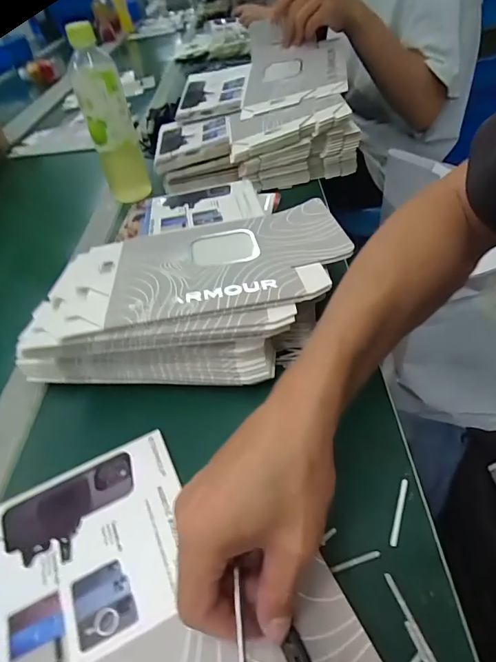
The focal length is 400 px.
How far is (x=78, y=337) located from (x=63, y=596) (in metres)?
0.171

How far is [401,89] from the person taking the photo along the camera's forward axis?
2.731 feet

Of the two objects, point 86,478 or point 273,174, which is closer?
point 86,478

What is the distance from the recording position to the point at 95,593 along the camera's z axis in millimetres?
239

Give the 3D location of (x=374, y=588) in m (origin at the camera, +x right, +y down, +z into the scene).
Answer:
(0.074, 0.151, 0.232)

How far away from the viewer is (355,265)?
0.300m

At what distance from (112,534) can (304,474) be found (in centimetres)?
15.0

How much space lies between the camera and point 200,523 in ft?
0.615

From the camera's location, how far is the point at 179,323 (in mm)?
312

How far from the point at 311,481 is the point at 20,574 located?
19.9 cm

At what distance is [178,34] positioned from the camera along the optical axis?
1.383m

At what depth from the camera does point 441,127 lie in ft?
2.815

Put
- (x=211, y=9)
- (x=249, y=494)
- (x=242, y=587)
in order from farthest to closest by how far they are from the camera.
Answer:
(x=211, y=9) → (x=242, y=587) → (x=249, y=494)

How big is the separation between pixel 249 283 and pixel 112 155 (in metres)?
0.340

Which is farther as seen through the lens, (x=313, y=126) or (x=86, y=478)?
(x=313, y=126)

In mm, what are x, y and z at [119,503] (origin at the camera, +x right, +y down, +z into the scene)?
(-90, 120, 277)

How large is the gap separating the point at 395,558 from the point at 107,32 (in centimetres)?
167.6

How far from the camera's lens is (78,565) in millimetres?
251

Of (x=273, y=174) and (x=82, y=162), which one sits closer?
(x=273, y=174)

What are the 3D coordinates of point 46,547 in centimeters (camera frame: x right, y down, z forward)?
(-13.2, 14.2, 26.0)

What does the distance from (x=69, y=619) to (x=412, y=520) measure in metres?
0.215

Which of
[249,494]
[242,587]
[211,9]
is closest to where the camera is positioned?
[249,494]

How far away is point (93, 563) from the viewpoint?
9.90 inches
